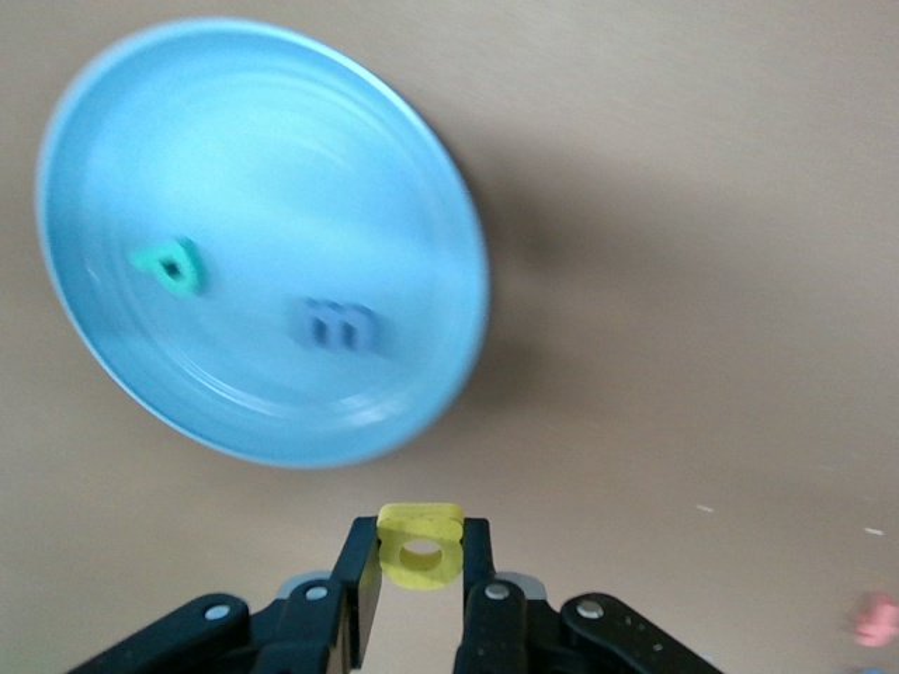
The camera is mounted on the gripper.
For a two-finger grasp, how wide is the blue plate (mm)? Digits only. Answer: 196
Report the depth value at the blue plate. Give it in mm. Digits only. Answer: 247
